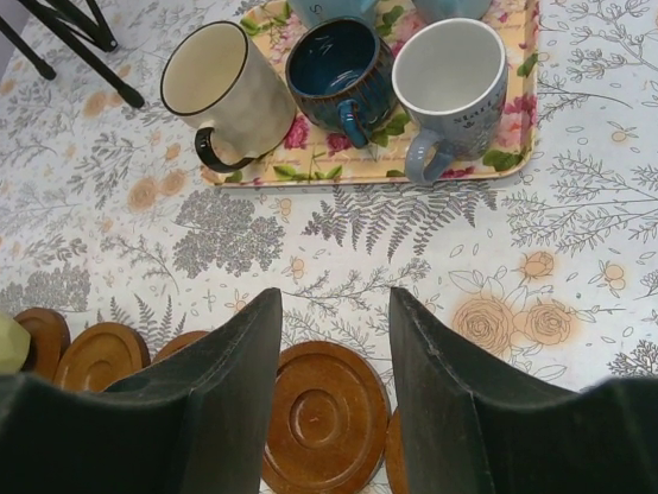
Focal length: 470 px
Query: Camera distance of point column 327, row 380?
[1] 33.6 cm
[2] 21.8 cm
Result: [1] 33.6 cm
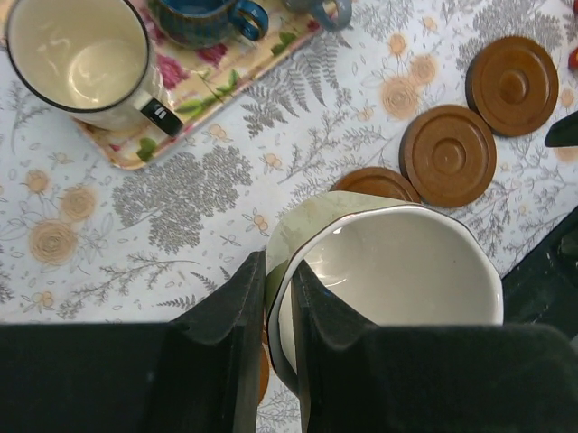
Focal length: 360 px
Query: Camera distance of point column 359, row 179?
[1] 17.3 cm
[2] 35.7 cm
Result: [2] 35.7 cm
